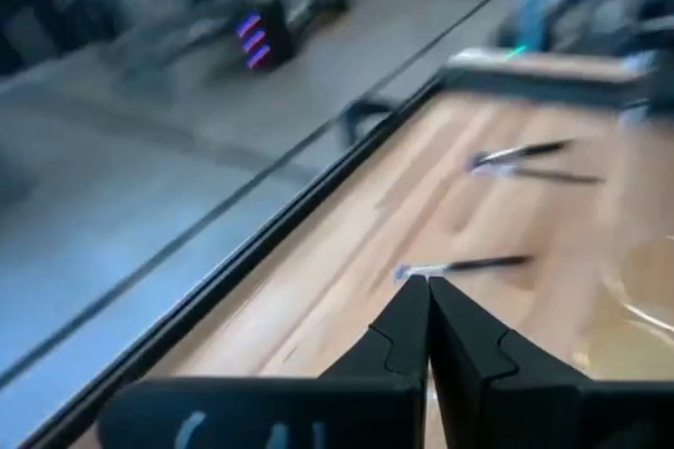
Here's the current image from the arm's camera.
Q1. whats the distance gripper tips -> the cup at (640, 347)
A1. about 11.4 inches

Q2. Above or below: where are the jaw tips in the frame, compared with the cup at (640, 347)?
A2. above

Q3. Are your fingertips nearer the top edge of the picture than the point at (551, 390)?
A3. yes

